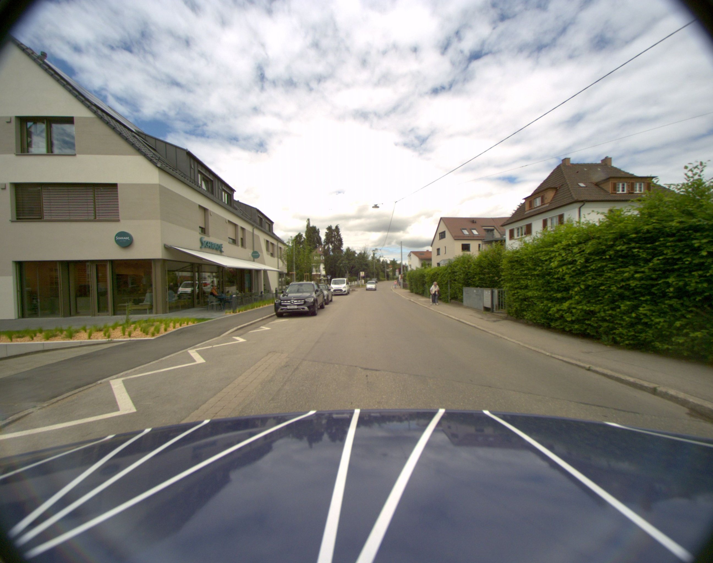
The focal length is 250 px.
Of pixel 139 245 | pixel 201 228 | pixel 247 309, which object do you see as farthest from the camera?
pixel 201 228

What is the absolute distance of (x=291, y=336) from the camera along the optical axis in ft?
26.0

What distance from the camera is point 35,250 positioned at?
11264mm

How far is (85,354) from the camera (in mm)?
6721

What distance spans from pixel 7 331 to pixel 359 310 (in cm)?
1416

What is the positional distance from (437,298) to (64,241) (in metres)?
19.3

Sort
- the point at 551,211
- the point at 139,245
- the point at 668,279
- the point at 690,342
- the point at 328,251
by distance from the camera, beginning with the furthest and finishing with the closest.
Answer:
the point at 328,251, the point at 551,211, the point at 139,245, the point at 668,279, the point at 690,342

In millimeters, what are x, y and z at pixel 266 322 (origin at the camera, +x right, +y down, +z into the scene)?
(-3967, 1671, 10890)

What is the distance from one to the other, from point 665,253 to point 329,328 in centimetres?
842

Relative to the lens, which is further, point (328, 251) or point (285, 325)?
point (328, 251)

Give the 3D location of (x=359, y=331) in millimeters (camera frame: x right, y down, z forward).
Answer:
(71, 1646, 8667)

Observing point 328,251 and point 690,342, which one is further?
point 328,251

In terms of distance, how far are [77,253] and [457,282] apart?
1925 centimetres

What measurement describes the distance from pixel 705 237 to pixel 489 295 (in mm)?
7369

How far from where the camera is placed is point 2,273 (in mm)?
11220

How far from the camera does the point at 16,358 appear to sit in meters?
7.08

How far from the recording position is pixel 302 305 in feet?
36.3

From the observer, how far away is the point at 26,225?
1122 centimetres

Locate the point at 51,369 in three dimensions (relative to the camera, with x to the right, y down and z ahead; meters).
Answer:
(-6.58, 1.83, 5.38)

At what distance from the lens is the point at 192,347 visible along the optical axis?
684cm

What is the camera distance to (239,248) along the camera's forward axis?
67.6 ft

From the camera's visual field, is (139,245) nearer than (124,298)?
Yes

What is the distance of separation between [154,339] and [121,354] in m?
1.39
